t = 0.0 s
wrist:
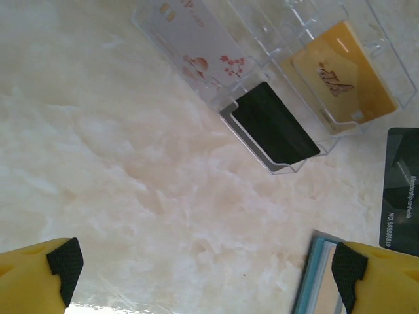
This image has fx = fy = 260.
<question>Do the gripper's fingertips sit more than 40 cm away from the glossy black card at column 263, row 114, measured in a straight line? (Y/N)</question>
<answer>N</answer>
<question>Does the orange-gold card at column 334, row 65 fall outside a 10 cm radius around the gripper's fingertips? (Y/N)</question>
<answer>Y</answer>
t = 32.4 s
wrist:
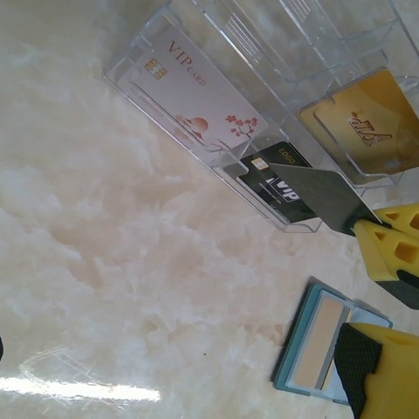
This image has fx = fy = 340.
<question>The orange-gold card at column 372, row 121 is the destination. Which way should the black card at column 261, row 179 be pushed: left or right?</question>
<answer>right</answer>
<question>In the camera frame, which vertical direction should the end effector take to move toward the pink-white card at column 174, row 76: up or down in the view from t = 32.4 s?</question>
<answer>up</answer>
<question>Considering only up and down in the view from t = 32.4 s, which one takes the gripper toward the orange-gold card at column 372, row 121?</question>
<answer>up</answer>
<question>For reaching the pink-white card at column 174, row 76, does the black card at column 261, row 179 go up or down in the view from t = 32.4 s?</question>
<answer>up</answer>
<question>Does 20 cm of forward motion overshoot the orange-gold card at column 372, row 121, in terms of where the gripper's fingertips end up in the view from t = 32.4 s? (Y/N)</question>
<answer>Y</answer>
